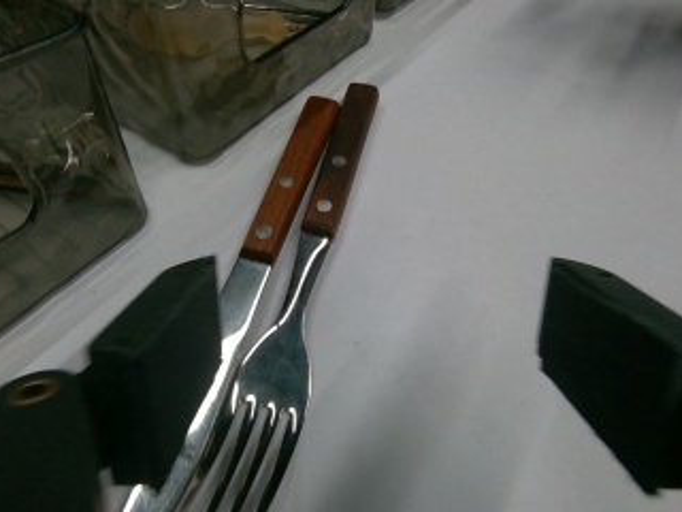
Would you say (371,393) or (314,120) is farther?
(314,120)

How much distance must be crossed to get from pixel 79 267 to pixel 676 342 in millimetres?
170

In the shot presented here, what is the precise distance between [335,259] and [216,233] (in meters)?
0.048

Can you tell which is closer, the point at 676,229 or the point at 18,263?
the point at 18,263

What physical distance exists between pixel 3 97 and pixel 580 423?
18.6cm

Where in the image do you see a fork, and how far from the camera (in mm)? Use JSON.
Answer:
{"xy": [278, 374], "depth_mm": 145}

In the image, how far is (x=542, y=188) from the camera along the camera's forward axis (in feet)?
0.682

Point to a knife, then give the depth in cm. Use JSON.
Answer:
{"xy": [244, 306], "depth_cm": 15.9}

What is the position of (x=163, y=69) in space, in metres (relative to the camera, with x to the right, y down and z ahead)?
(-0.065, -0.068, 0.168)

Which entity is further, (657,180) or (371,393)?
(657,180)

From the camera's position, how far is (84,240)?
15.7 centimetres

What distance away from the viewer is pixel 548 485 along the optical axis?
133 mm

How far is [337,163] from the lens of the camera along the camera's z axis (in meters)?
0.193

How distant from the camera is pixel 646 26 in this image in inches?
12.30

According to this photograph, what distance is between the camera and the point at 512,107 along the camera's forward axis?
0.244 metres

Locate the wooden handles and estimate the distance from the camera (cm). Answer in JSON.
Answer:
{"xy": [316, 161], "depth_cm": 19.7}

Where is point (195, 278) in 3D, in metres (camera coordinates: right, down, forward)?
(-0.027, 0.004, 0.087)

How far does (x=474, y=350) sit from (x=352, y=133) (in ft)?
0.351

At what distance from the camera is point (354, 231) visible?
0.606 ft

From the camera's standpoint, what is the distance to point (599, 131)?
23.7cm
